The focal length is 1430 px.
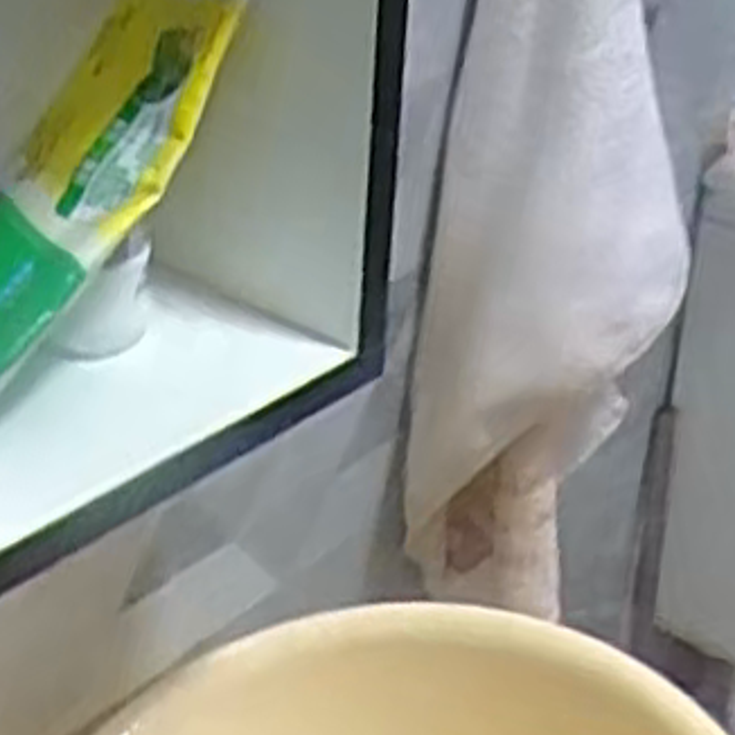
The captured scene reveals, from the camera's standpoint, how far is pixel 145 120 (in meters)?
0.479

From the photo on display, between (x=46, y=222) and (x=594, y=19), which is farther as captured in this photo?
(x=594, y=19)

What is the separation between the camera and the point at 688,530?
3.738 feet

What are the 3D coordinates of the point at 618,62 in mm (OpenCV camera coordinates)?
(116, -141, 656)

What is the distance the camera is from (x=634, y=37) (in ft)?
2.125

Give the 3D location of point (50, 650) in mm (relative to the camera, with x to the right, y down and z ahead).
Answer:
(-133, 120, 618)

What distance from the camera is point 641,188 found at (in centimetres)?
68.9

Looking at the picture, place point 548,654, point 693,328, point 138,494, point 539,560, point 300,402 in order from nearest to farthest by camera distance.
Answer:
point 138,494 → point 300,402 → point 548,654 → point 539,560 → point 693,328

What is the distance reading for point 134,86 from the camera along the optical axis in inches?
19.27

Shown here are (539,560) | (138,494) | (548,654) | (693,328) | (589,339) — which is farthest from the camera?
(693,328)

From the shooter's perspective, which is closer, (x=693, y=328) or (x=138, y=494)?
(x=138, y=494)

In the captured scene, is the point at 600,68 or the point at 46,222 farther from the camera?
the point at 600,68

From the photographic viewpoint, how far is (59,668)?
62.5 cm

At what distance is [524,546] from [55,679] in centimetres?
26.2

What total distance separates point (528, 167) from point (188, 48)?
23.8 centimetres

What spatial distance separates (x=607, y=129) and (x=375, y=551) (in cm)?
28.4

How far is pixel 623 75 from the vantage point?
659 mm

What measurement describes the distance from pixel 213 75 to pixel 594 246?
0.269 m

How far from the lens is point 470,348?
698mm

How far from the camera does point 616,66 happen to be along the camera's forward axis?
25.89 inches

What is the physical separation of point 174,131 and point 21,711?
276 mm

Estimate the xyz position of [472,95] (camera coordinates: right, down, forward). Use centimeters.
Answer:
(4.9, -12.7, 66.5)

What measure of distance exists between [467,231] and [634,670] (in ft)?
0.716
